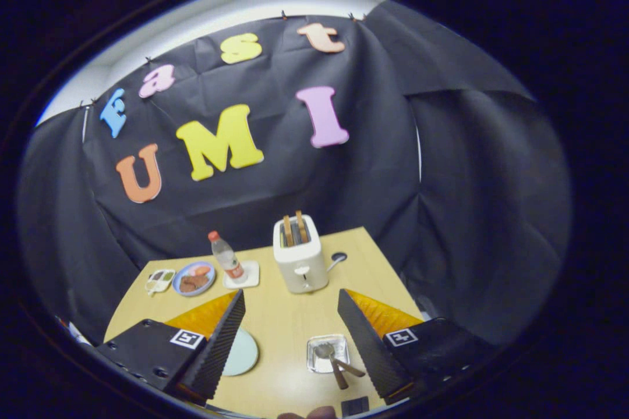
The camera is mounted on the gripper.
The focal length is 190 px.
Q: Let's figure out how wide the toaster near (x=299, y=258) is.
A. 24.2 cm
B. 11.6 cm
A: B.
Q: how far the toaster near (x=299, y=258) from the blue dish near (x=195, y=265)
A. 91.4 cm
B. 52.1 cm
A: B.
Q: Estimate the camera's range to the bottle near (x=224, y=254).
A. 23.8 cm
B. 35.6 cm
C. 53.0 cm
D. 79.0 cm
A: C.
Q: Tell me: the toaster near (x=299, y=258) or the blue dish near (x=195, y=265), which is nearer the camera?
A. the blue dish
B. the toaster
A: B.
